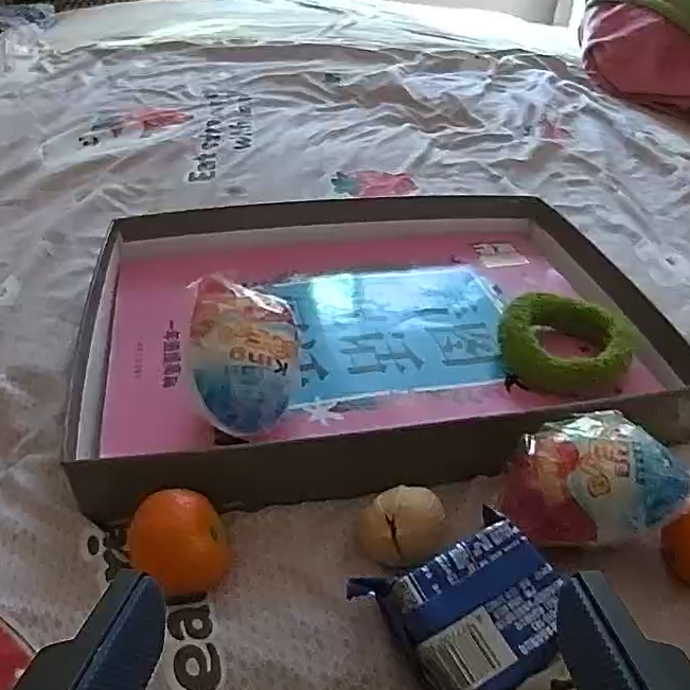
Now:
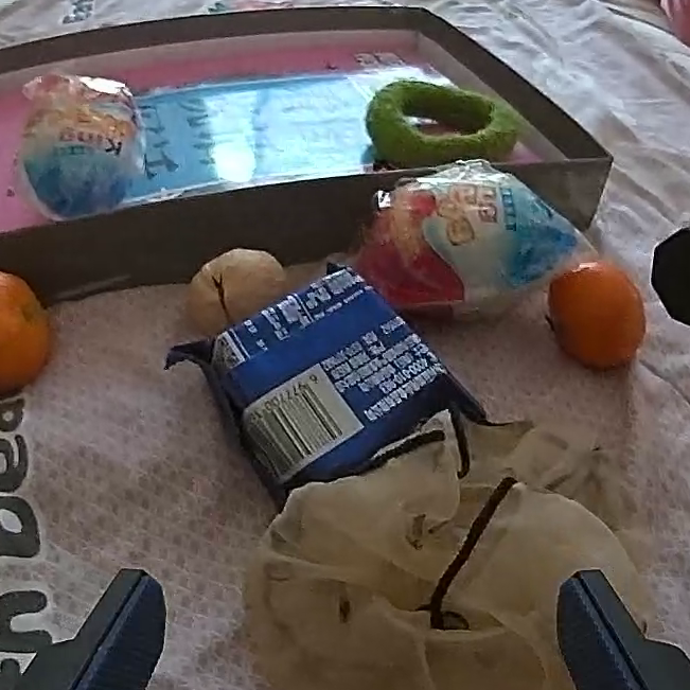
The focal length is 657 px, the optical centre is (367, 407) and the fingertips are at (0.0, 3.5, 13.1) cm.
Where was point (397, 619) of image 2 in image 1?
out of view
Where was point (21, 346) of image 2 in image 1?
[210, 563]
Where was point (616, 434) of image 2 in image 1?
out of view
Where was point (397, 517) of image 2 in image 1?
out of view
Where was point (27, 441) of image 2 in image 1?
[218, 650]
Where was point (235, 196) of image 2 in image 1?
[400, 434]
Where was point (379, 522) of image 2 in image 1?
out of view
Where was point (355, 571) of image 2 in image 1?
out of view
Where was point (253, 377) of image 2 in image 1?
[429, 618]
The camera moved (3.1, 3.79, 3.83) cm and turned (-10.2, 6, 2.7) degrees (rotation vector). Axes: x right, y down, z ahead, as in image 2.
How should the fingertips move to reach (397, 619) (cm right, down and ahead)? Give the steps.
In image 1: out of view, so can't triangulate
Estimated depth ≈ 13.0 cm
Right of the camera ≈ 0.6 cm
Down from the camera ≈ 4.4 cm
Offset = (right, down, depth) - fingertips = (0.6, 4.4, 13.0) - (0.0, 3.5, 13.1) = (0.6, 0.9, -0.1) cm
Between the fingers? yes
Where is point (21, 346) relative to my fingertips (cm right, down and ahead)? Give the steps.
In image 1: (210, 563)
Lens distortion: too large to triangulate
Estimated depth ≈ 18.6 cm
Right of the camera ≈ -10.9 cm
Down from the camera ≈ -1.9 cm
Offset = (right, down, depth) - fingertips = (-10.9, -1.9, 18.6) - (0.0, 3.5, 13.1) = (-10.9, -5.4, 5.5) cm
Between the fingers? no
